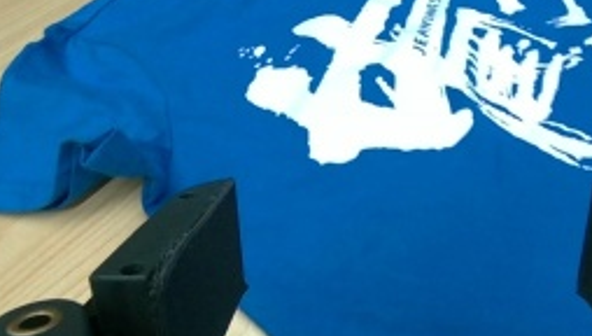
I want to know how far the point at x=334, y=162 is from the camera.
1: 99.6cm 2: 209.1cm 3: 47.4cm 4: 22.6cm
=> 4
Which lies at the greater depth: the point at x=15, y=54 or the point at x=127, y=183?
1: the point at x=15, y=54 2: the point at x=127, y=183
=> 1
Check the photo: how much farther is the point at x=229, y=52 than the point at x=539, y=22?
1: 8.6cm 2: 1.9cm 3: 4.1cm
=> 3
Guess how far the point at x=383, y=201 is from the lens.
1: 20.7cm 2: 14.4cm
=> 1
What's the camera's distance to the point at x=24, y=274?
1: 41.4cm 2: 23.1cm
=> 2
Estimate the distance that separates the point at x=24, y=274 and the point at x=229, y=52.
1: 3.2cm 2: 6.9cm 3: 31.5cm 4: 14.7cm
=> 4
